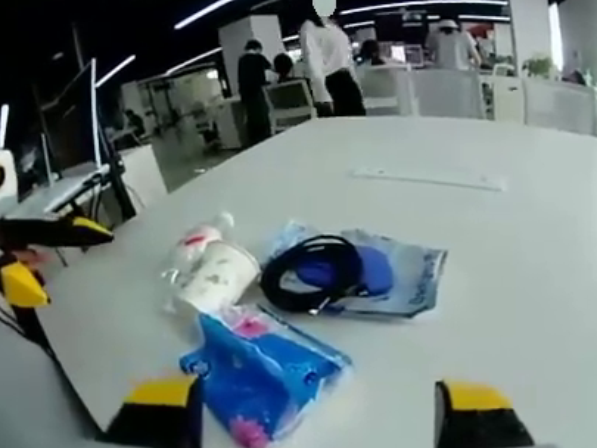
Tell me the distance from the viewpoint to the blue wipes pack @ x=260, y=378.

21.9 cm.

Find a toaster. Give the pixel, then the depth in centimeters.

Not visible.

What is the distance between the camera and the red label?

37.4 cm.

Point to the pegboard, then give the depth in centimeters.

No pegboard in this image.

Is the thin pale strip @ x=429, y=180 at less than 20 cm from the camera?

No.

